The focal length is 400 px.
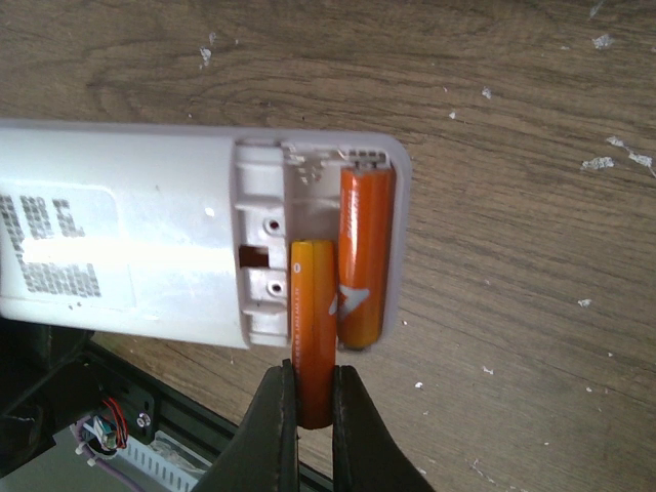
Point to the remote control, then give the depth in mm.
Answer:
[123,246], 91 mm

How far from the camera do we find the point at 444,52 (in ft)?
0.839

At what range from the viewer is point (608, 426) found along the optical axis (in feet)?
0.828

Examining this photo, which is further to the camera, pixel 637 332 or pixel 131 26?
pixel 131 26

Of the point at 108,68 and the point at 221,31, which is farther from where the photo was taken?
the point at 108,68

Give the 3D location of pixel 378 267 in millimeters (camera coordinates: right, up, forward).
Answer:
(12, -5, 88)

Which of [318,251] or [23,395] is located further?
[23,395]

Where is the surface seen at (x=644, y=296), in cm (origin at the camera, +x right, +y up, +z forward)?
(18.7, -3.0, 23.3)

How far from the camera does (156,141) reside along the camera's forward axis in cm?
8.5

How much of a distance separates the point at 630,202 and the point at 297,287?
0.233 metres

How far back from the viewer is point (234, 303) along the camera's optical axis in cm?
9.4

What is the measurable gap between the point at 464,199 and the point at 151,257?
0.728 ft

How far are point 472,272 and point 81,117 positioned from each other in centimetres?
40.4

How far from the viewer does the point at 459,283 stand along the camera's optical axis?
277 mm

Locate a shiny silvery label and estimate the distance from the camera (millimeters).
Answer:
[51,251], 94 millimeters

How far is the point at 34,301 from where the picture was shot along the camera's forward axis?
102mm

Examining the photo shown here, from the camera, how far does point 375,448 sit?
5.8cm

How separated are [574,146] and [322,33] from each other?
18.5cm

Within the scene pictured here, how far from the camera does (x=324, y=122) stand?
0.298 meters
